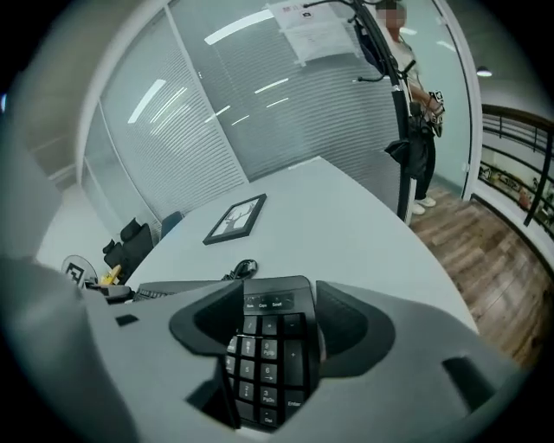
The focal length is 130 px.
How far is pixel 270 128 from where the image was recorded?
0.61 metres

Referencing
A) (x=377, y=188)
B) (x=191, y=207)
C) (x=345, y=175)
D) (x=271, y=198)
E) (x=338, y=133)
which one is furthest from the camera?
(x=191, y=207)

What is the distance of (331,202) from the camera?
0.841 ft

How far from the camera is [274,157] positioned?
2.281ft

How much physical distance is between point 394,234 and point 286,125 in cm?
68.5

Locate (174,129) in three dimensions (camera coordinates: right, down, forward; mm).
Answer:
(-666, -563, 606)

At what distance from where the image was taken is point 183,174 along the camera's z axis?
2.561 feet

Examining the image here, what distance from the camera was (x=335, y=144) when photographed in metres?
0.62

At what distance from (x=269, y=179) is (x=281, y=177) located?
92 millimetres

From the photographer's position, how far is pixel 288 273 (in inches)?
6.30

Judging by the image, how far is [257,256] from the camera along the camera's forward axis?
212mm

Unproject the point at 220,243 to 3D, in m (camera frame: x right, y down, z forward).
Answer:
(-0.142, 0.066, 0.301)

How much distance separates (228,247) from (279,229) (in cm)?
12.3

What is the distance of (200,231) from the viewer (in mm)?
435

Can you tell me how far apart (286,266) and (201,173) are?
873 millimetres

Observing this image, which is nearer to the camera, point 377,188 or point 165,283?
point 165,283

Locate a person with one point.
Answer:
[421, 94]

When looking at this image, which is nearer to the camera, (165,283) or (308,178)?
(165,283)
